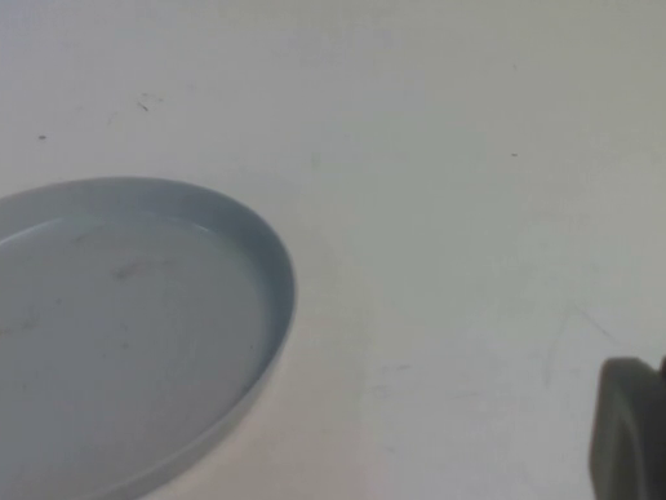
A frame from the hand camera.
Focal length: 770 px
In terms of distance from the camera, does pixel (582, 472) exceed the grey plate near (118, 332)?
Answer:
No
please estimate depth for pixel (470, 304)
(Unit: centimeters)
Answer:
31.7
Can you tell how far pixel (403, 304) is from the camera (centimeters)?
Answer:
31.9
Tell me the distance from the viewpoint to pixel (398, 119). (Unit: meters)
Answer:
0.432
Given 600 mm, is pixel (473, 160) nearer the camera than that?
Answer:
Yes
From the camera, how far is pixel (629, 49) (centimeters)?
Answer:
48.5
